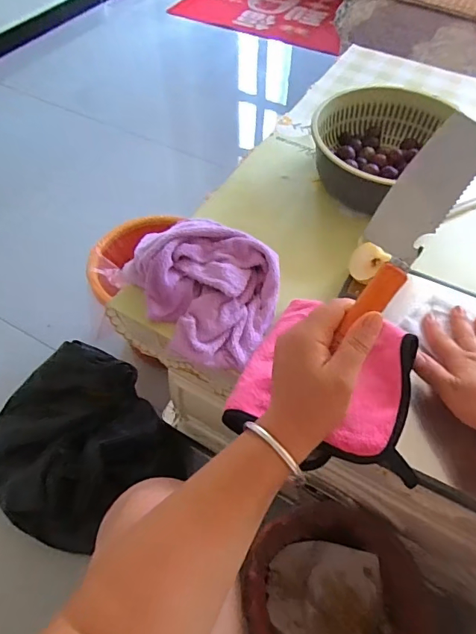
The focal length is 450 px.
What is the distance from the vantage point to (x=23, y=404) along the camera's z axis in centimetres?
77.8

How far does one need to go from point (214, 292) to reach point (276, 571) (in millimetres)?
451

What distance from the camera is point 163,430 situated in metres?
0.819

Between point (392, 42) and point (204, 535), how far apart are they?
4.516 ft

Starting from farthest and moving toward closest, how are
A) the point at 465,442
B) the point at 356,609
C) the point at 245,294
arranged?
1. the point at 356,609
2. the point at 245,294
3. the point at 465,442

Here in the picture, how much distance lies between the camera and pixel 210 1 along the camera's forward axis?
2.362 m

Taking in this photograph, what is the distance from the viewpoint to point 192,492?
34.8 cm

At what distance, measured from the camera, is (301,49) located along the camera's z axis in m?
2.078

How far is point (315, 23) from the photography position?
215.4 centimetres

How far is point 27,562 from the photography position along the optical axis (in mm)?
1000

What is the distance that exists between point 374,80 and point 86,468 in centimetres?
84.4

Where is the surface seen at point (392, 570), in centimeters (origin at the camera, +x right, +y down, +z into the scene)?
(21.5, 35.2, 62.8)

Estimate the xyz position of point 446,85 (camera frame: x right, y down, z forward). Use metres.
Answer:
(0.387, -0.430, 0.838)

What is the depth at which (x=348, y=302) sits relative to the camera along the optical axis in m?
0.368

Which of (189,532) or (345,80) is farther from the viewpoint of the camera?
(345,80)

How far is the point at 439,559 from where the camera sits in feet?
2.081

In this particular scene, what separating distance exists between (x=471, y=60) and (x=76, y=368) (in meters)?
1.207

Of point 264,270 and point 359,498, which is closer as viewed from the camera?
point 264,270

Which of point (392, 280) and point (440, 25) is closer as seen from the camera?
point (392, 280)

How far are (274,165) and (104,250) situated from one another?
1.342 feet

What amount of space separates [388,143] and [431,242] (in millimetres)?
188

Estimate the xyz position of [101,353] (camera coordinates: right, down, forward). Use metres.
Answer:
(-0.241, 0.065, 0.795)

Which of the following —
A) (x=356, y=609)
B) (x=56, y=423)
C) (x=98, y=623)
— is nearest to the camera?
(x=98, y=623)
